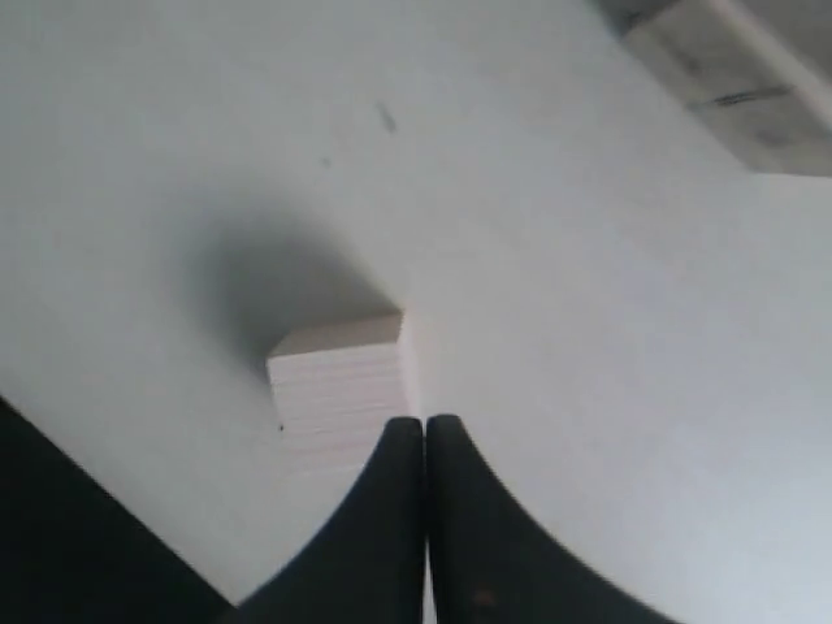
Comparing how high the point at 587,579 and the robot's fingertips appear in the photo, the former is lower.
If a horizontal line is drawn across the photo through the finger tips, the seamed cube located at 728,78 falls above it.
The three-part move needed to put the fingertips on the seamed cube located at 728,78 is 103 millimeters to the right, 64 millimeters up and 120 millimeters forward.
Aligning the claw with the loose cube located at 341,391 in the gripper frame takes 27 millimeters to the left and 45 millimeters down.
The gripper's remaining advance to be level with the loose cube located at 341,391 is 106 millimeters.
